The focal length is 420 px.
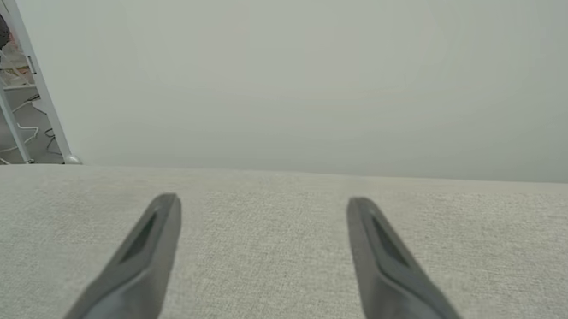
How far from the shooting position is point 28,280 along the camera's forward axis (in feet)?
1.043

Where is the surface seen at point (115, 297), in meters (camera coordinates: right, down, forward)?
(-0.031, 0.025, 0.075)

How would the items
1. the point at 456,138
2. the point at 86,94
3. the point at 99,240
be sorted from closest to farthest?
the point at 99,240
the point at 456,138
the point at 86,94

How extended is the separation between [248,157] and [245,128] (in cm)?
5.4

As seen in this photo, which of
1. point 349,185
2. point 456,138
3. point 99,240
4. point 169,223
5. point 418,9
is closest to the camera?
point 169,223

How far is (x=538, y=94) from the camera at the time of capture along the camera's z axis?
1.818ft

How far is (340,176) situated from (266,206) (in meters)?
0.104

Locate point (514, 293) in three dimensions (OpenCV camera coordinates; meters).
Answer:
(0.147, 0.086, 0.278)

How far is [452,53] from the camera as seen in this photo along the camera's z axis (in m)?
0.560

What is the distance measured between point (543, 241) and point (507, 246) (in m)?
0.029

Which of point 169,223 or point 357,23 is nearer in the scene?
point 169,223

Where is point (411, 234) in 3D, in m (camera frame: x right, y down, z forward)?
(0.100, 0.060, 0.342)

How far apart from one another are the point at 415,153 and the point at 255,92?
258mm

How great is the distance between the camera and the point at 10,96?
242.2 centimetres

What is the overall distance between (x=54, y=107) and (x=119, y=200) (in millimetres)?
506

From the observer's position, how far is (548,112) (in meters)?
0.560

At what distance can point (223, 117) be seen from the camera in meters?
0.704

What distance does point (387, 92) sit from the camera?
23.88 inches

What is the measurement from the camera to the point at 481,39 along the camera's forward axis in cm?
54.4

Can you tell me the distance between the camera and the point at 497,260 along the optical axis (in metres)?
0.309

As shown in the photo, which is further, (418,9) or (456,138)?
(456,138)

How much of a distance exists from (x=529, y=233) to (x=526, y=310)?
9.0cm

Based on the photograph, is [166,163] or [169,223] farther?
[166,163]
